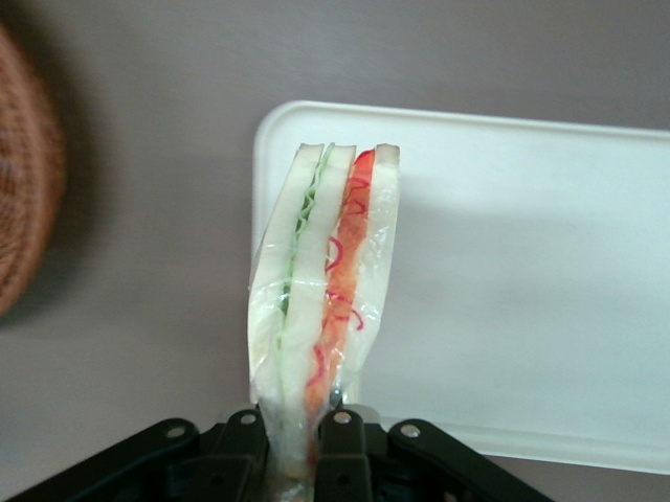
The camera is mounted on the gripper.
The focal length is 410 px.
closer: the sandwich located at (325, 303) or the point at (648, 218) = the sandwich located at (325, 303)
closer to viewer the point at (466, 54) vs the point at (400, 397) = the point at (466, 54)
the point at (248, 22) observed depth = 26.6 cm
viewer distance to the point at (208, 305) = 32.6 cm
the point at (470, 56) camera depth = 26.3 cm
the point at (503, 372) depth estimate = 32.5 cm
